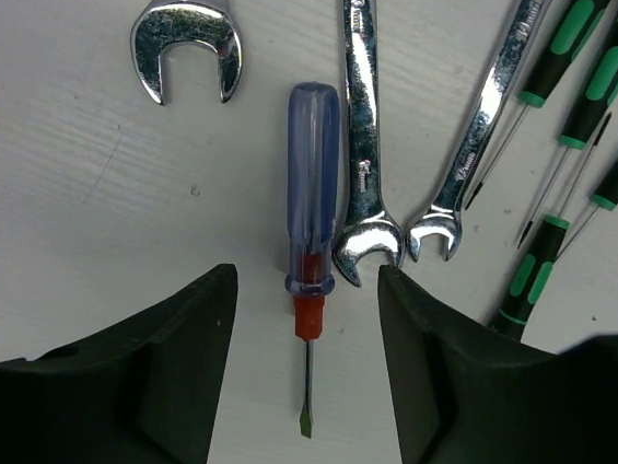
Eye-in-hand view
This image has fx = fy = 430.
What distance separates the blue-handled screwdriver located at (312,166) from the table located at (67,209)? Around 3.7 in.
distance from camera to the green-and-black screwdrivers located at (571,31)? 6.1 in.
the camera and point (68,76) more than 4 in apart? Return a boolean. True
